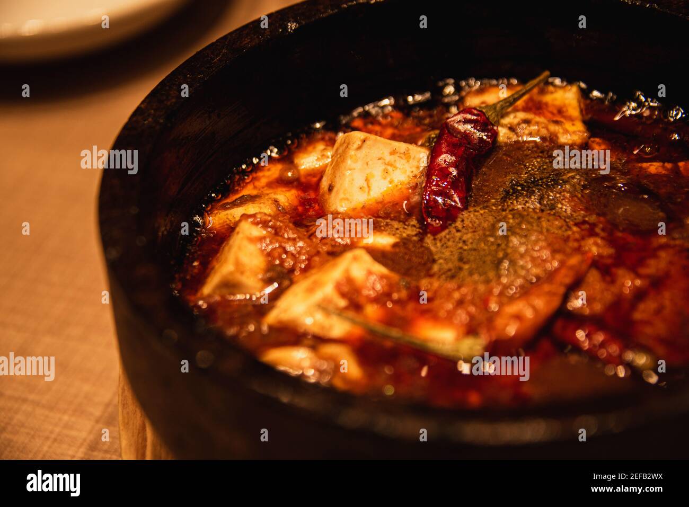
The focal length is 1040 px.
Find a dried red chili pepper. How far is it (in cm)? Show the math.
Location: (461, 158)
Edge pixels: (424, 221), (544, 72)
Apparent size = sqrt((544 - 424)^2 + (221 - 72)^2) = 191 px
Actual size ≈ 4.9 cm
Depth = focal length * actual size / apparent size = 1040 * 4.9 / 191 = 26.7 cm
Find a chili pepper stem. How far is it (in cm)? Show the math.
Location: (511, 99)
Edge pixels: (486, 116), (550, 73)
Apparent size = sqrt((550 - 486)^2 + (116 - 73)^2) = 77 px
Actual size ≈ 2.1 cm
Depth = focal length * actual size / apparent size = 1040 * 2.1 / 77 = 28.4 cm
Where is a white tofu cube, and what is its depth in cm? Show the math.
Location: (325, 295)
Edge pixels: (270, 325), (376, 261)
Apparent size = sqrt((376 - 270)^2 + (325 - 261)^2) = 124 px
Actual size ≈ 2.8 cm
Depth = focal length * actual size / apparent size = 1040 * 2.8 / 124 = 23.5 cm
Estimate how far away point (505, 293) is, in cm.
23.7
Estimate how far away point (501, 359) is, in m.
0.225
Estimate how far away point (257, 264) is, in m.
0.246
